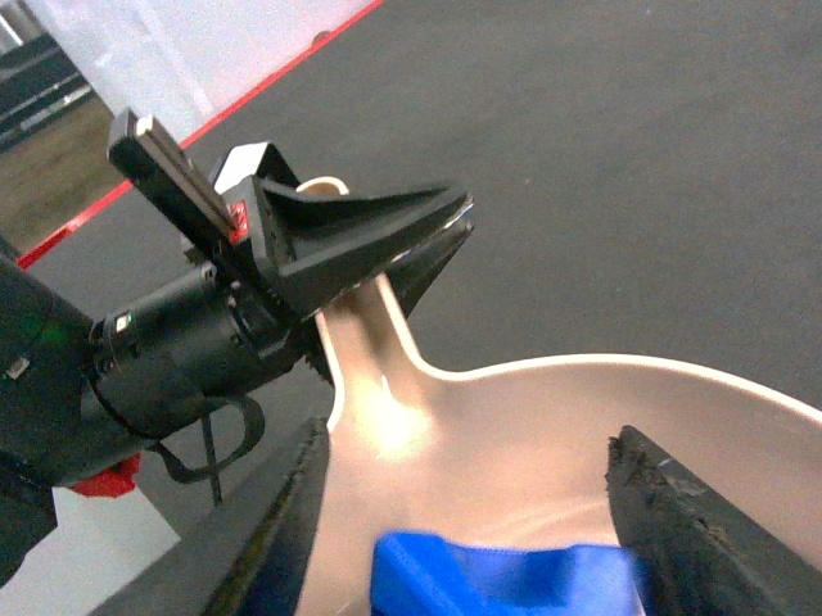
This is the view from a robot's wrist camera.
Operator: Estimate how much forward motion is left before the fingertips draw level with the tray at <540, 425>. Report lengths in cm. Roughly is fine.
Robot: Approximately 6 cm.
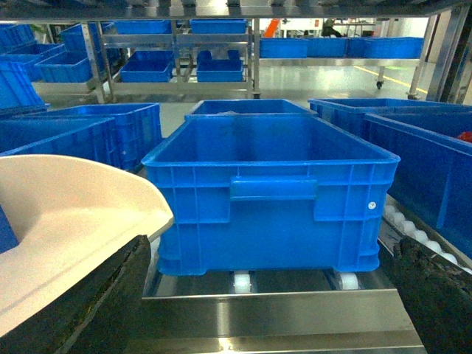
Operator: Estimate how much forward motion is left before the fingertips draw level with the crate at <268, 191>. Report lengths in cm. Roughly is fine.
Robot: Approximately 22 cm.
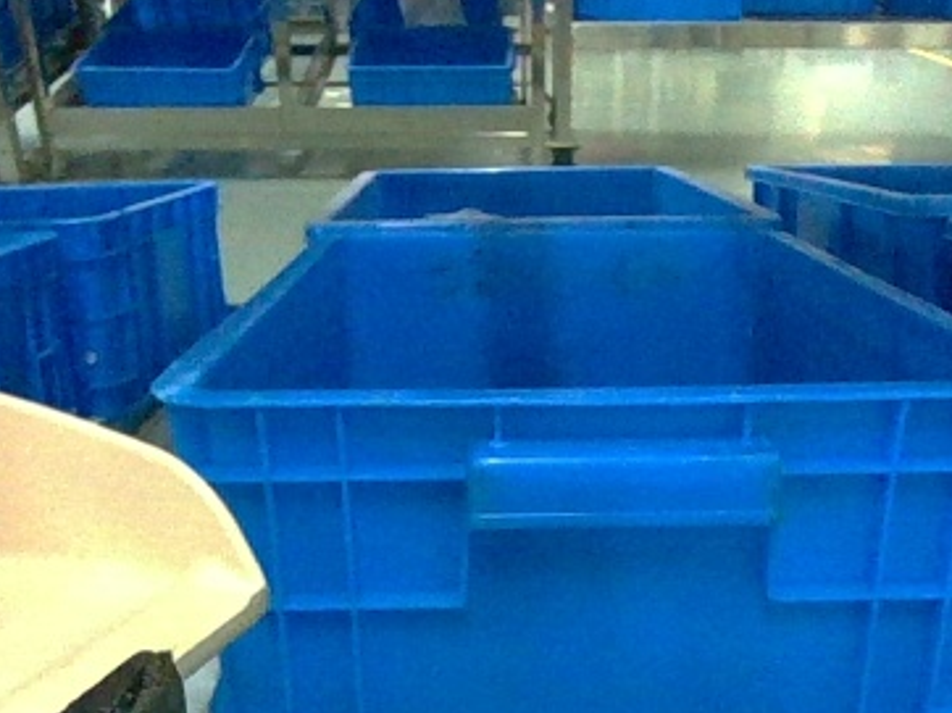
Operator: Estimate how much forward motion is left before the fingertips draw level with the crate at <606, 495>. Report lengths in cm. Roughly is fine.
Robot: Approximately 22 cm.
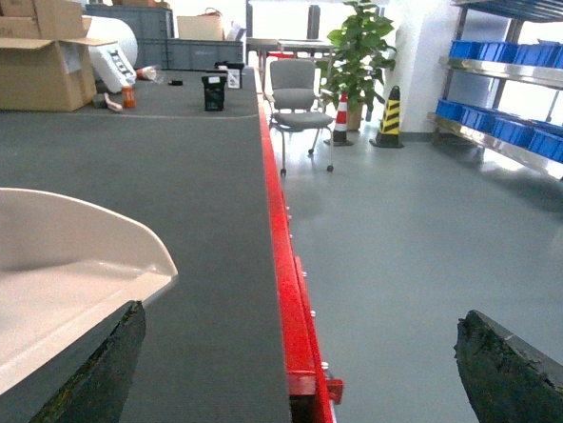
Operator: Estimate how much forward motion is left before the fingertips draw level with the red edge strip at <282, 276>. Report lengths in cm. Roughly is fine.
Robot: Approximately 36 cm.
